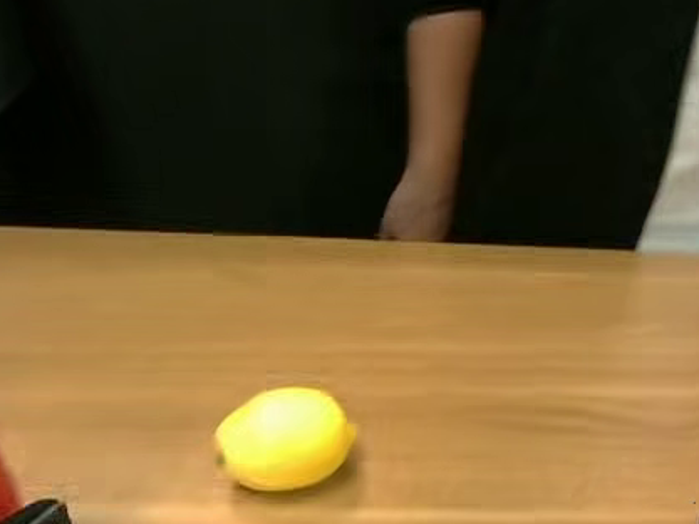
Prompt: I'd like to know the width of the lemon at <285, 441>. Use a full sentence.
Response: The lemon at <285, 441> has a width of 6.0 cm.

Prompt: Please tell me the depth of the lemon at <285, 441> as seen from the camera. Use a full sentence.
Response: The camera sees the lemon at <285, 441> at a depth of 30.8 cm.

